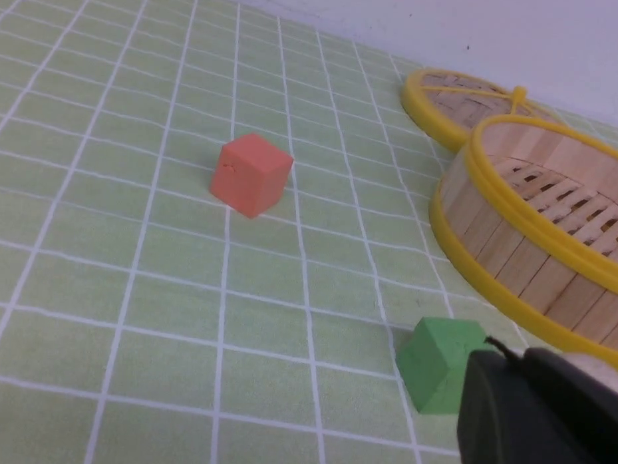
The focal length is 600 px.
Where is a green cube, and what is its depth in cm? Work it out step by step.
Pixel: (438, 369)
Opposite edges: (413, 405), (464, 320)
Apparent size = √((464 - 413)² + (405 - 320)²) = 99 px
Actual size ≈ 5.2 cm
Depth = focal length · actual size / apparent size = 600 · 5.2 / 99 = 31.5 cm
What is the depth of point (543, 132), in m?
0.517
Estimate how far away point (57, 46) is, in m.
0.489
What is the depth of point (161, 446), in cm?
24.4
